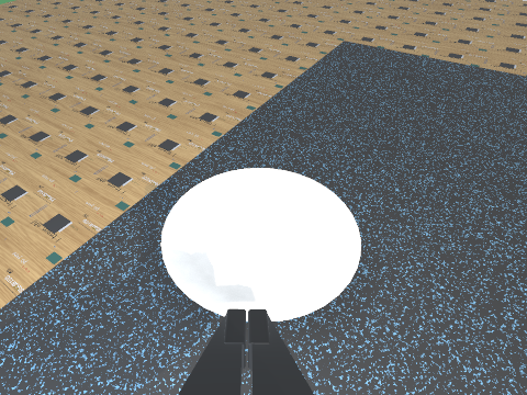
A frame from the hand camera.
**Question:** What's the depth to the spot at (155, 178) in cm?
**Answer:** ~155 centimeters.

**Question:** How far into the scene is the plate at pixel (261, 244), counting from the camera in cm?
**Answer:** ~38 centimeters.

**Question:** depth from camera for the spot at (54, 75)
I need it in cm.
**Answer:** ~233 centimeters.

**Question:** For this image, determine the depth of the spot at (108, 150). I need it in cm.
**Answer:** ~170 centimeters.

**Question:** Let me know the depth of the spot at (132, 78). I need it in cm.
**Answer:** ~230 centimeters.

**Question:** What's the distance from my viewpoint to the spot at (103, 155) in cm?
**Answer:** ~167 centimeters.

